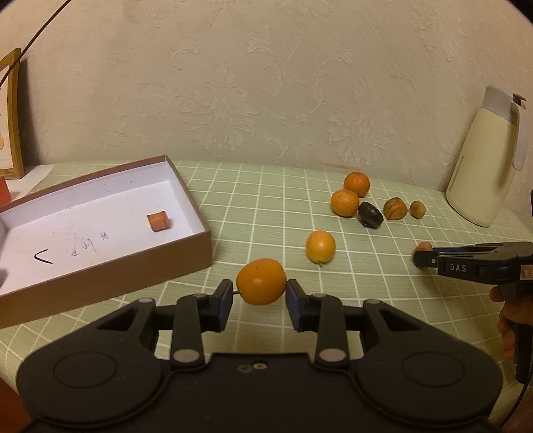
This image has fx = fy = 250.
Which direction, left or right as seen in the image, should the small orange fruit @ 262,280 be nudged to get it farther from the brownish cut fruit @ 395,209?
Left
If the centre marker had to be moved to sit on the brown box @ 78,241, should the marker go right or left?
Left
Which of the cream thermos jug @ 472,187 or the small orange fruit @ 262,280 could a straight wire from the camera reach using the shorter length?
The small orange fruit
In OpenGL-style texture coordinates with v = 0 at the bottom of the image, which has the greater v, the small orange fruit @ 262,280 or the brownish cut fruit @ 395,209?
The brownish cut fruit
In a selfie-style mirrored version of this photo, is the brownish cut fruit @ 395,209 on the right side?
No
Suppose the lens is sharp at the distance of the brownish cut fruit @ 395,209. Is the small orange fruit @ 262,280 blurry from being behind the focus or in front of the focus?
In front of the focus
